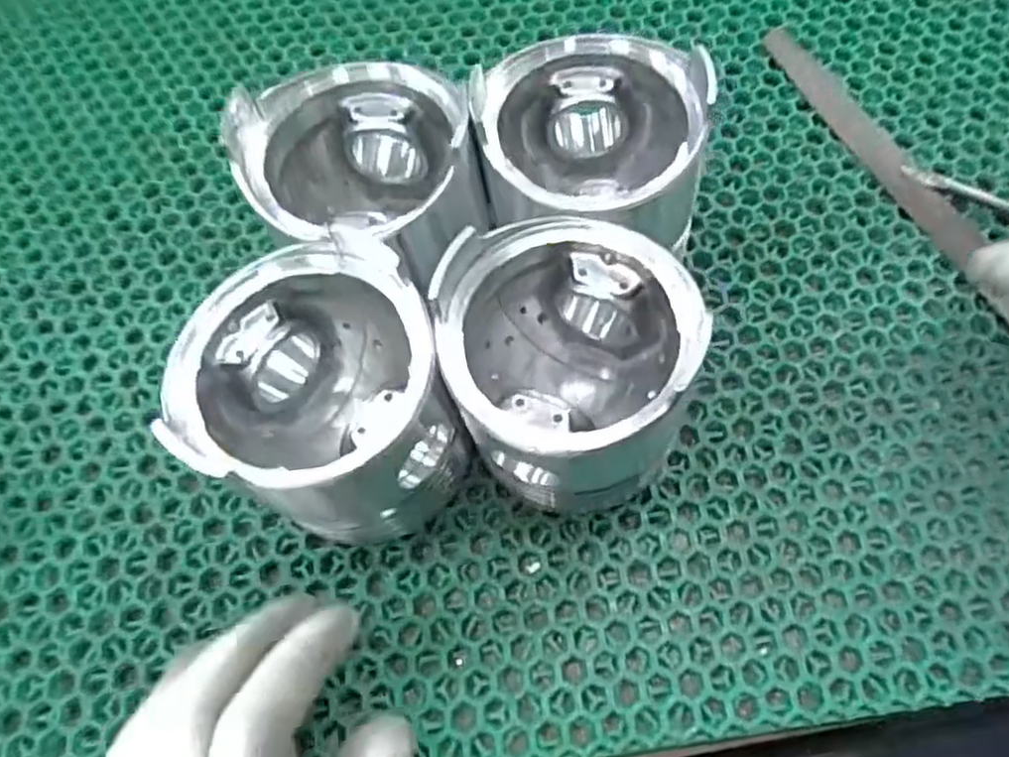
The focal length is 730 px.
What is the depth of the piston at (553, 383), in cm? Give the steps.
Edge pixels: (569, 217), (569, 514)
Physical size ≈ 10.9 cm
Size in the image = 514 - 217 = 297 px
Distance from the camera = focal length × physical size / size in the image = 730 × 10.9 / 297 = 26.8 cm
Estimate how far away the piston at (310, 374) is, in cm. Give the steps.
Edge pixels: (149, 426), (462, 426)
Physical size ≈ 11.6 cm
Size in the image = 462 - 149 = 313 px
Distance from the camera = focal length × physical size / size in the image = 730 × 11.6 / 313 = 27.1 cm
